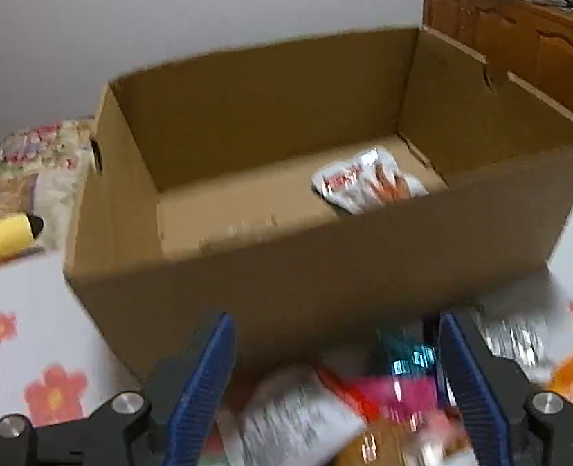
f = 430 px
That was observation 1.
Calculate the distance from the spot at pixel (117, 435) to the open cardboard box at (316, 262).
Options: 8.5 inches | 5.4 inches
5.4 inches
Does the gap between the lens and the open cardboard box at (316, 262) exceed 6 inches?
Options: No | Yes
Yes
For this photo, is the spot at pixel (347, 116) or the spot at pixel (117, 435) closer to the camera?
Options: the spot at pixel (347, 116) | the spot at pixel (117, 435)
the spot at pixel (117, 435)
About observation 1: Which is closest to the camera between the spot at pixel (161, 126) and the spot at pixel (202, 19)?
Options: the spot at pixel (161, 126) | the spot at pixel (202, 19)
the spot at pixel (161, 126)
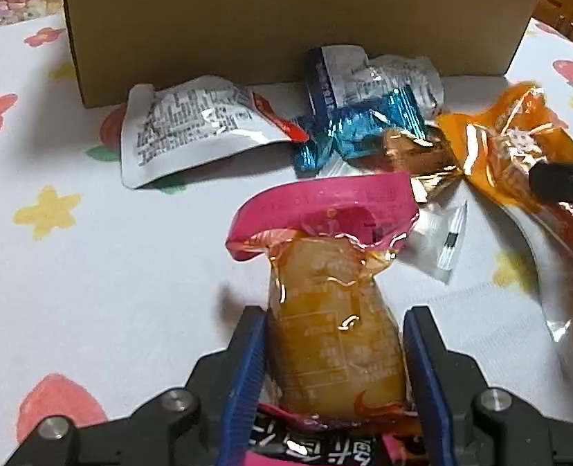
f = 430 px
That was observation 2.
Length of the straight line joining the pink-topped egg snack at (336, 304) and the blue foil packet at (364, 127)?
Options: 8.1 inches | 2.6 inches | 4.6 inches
4.6 inches
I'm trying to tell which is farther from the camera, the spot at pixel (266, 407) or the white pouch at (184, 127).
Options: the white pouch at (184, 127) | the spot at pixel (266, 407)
the white pouch at (184, 127)
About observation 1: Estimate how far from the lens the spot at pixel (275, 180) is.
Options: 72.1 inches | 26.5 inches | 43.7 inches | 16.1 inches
16.1 inches
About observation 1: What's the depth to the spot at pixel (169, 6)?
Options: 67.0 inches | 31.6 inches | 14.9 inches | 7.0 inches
67.0 inches
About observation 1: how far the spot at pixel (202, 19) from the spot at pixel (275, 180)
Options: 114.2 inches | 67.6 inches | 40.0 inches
67.6 inches
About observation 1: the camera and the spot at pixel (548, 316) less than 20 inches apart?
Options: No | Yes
Yes
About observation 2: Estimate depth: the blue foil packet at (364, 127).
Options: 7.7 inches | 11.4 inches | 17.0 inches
7.7 inches
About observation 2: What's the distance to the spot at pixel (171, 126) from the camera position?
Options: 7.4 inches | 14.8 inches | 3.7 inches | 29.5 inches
7.4 inches
